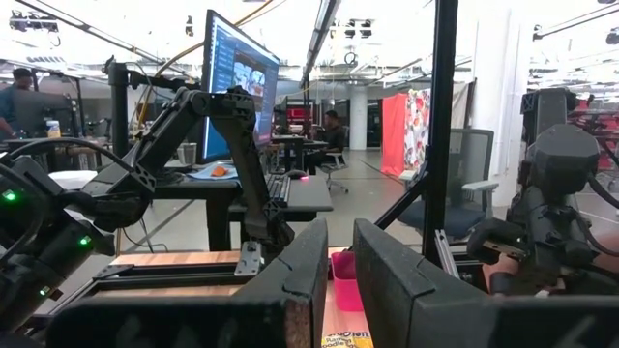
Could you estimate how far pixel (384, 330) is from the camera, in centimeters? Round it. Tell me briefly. Relative to the camera, pixel (384, 330) sits at a depth of 7 centimeters.
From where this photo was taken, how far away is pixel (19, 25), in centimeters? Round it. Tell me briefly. Along the camera's viewing axis, pixel (19, 25) is 391 centimeters out.
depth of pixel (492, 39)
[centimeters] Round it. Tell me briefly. Looking through the camera, pixel (492, 39) is about 354 centimeters away.
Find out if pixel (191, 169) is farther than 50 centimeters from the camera yes
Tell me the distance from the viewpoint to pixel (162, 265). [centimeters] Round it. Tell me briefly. Looking through the camera, pixel (162, 265) is about 73 centimeters away.
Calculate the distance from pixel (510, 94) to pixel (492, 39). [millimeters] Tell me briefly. The estimated distance from pixel (492, 39) to pixel (510, 94) is 659 millimeters.
